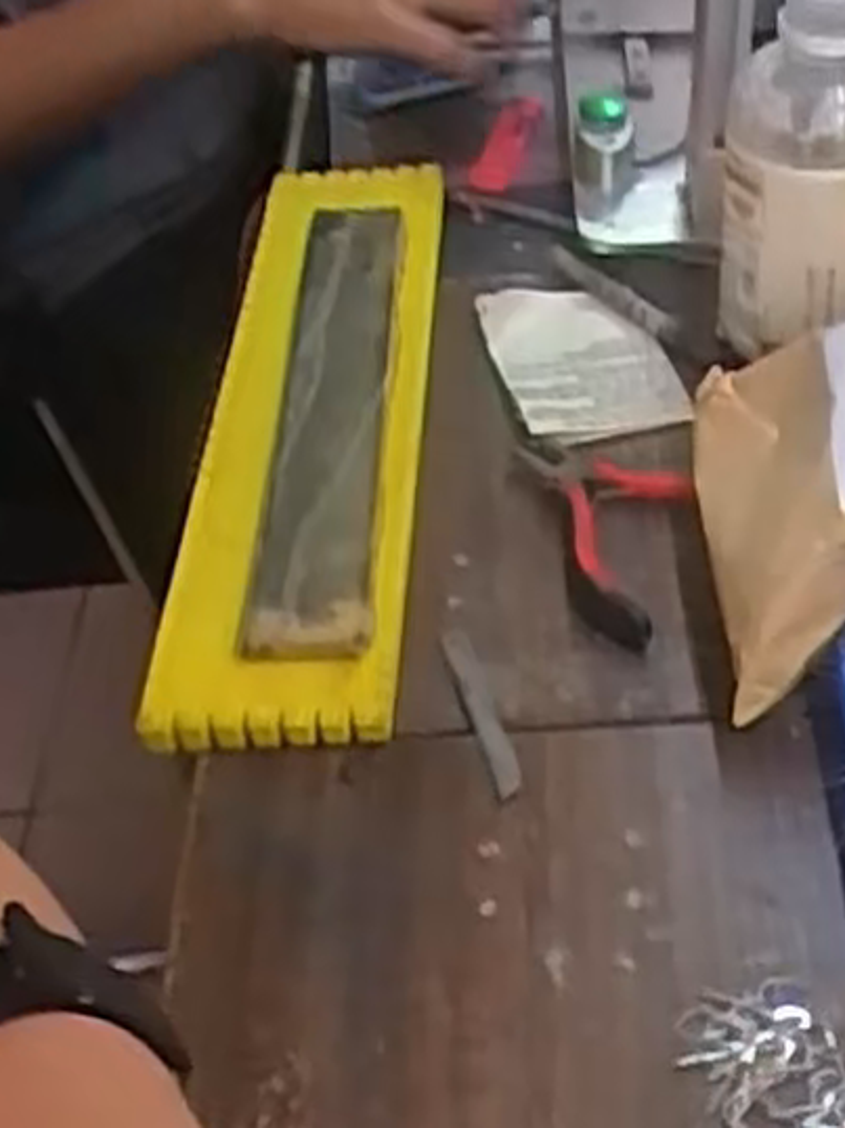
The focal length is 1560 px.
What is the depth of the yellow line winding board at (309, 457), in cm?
62.0
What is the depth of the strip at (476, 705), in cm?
51.7
